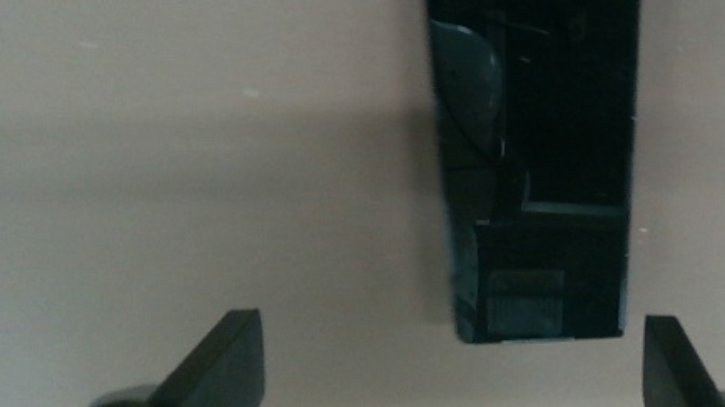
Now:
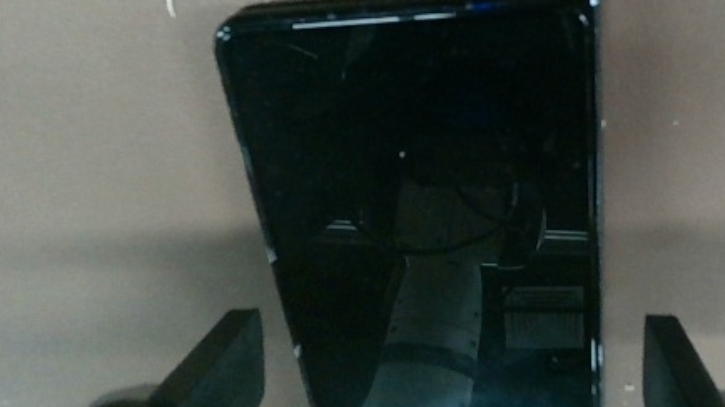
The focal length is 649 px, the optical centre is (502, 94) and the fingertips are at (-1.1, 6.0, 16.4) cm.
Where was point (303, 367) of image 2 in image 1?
[450, 218]
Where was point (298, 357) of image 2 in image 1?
[447, 211]
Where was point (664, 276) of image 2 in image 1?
[672, 162]
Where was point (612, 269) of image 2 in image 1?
[640, 156]
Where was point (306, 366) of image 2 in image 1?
[454, 214]
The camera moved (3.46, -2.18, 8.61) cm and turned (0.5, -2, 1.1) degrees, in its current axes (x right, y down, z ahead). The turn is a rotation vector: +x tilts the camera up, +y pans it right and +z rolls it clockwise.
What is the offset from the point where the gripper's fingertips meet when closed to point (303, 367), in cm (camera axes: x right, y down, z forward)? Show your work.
Match in image 1: (450, 218)
Lens distortion: small
Without the rotation = (450, 218) rotated by (-0.5, 2, -1.1) degrees = (475, 224)
Parallax in x = 475 - 303 = 172 px
Pixels from centre = 475 - 502 = -27 px
Depth = (focal length * move right - pixels from centre * move ahead) / parallax = (649 * 3.46 - (-27) * 8.61) / 172 = (2245.54 - (-232.47)) / 172 = 2478.01 / 172 = 14.4 cm
Right of the camera = (x - centre x) * depth / focal length = (303 - 502) * 14.4 / 649 = -4.4 cm
Down from the camera = (y - centre y) * depth / focal length = (367 - 94) * 14.4 / 649 = 6.1 cm
From the fingertips = (right, down, depth) - fingertips = (-4.4, 6.1, 14.4) - (-1.1, 6.0, 16.4) = (-3.3, 0.1, -2.0) cm
Between the fingers? maybe
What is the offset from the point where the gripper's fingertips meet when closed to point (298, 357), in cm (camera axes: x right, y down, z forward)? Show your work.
Match in image 1: (447, 211)
Lens distortion: small
Without the rotation = (447, 211) rotated by (-0.5, 2, -1.1) degrees = (472, 217)
Parallax in x = 472 - 298 = 174 px
Pixels from centre = 472 - 502 = -30 px
Depth = (focal length * move right - pixels from centre * move ahead) / parallax = (649 * 3.46 - (-30) * 8.61) / 174 = (2245.54 - (-258.3)) / 174 = 2503.84 / 174 = 14.4 cm
Right of the camera = (x - centre x) * depth / focal length = (298 - 502) * 14.4 / 649 = -4.5 cm
Down from the camera = (y - centre y) * depth / focal length = (357 - 94) * 14.4 / 649 = 5.8 cm
From the fingertips = (right, down, depth) - fingertips = (-4.5, 5.8, 14.4) - (-1.1, 6.0, 16.4) = (-3.4, -0.2, -2.0) cm
Between the fingers? maybe
